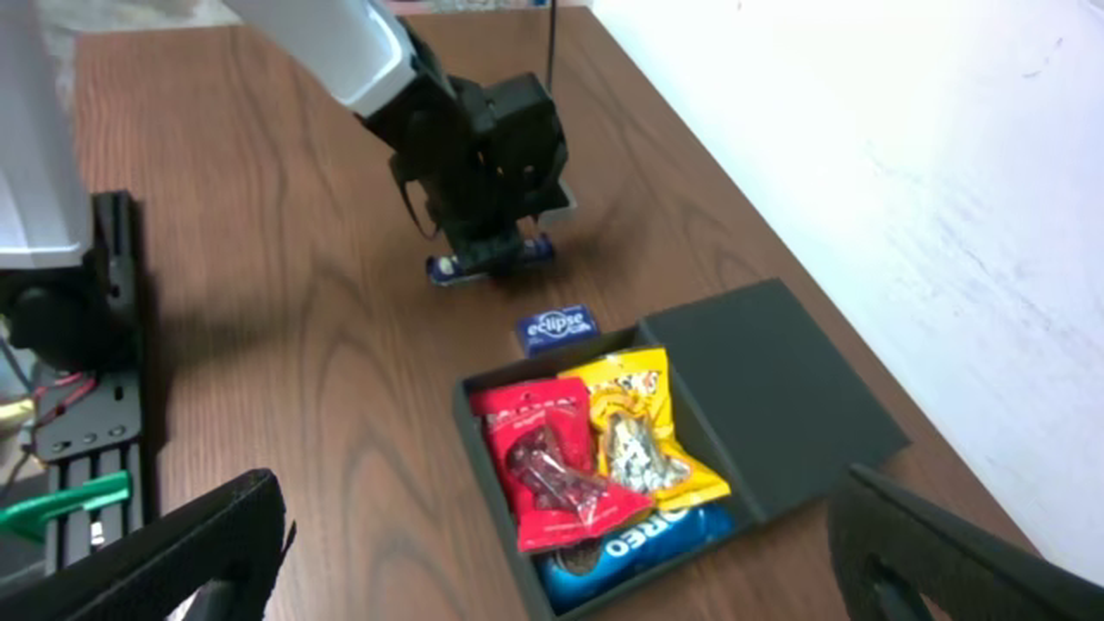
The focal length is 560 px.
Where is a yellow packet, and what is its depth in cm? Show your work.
Position in the image: (646, 463)
Edge pixels: (606, 357), (678, 508)
Apparent span = sqrt((678 - 606)**2 + (508 - 357)**2) = 167 px
True span ~ 14.5 cm
Depth = focal length * true span / apparent span = 560 * 14.5 / 167 = 48.6 cm
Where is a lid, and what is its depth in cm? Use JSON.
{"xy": [790, 411], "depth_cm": 49.5}
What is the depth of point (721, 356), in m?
0.518
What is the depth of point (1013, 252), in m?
0.537
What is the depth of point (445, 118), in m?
0.398
